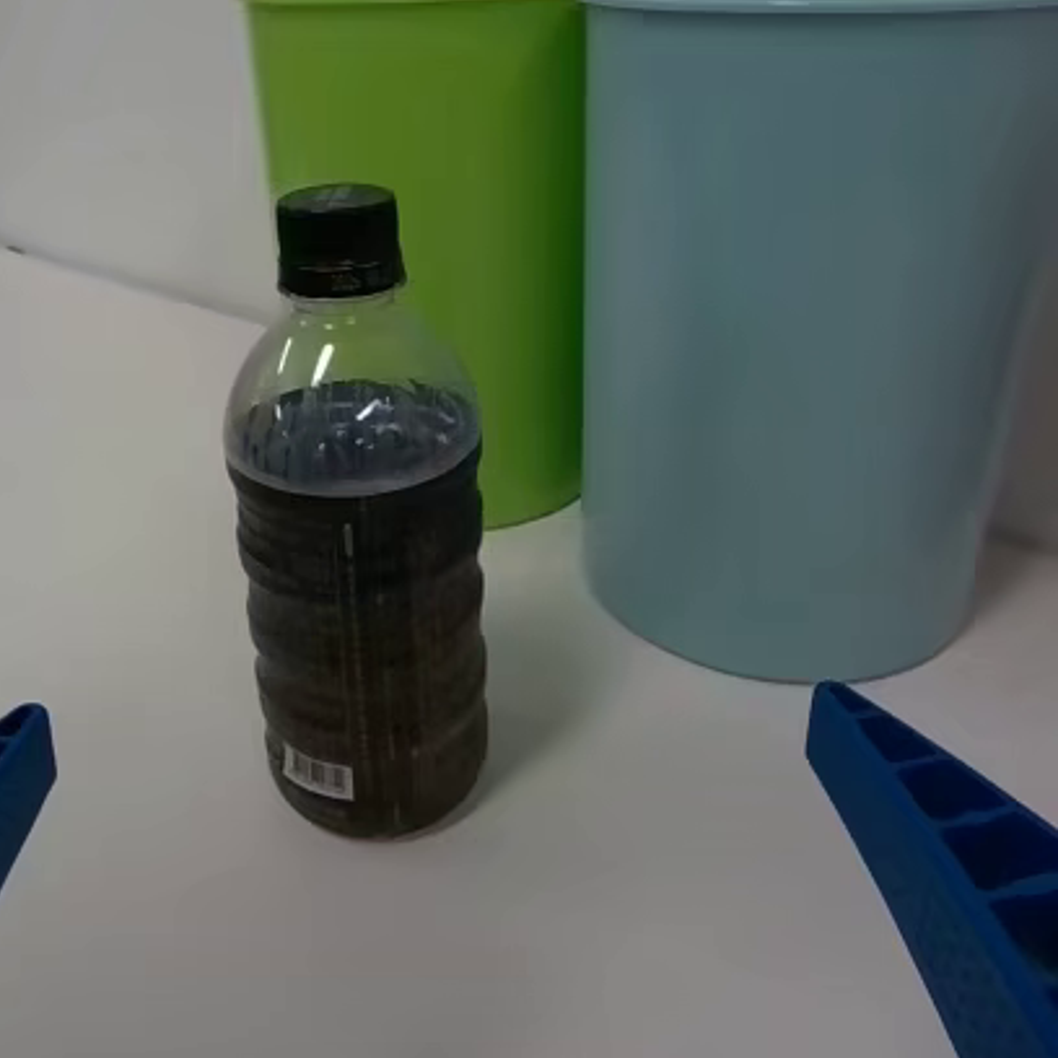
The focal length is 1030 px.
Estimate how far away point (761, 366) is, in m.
0.30
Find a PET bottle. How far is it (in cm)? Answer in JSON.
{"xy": [353, 532], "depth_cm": 24.9}
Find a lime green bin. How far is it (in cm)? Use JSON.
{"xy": [421, 224], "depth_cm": 37.9}
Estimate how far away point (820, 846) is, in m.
0.29
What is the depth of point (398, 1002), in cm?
25.4
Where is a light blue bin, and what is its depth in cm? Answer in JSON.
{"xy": [815, 322], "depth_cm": 29.2}
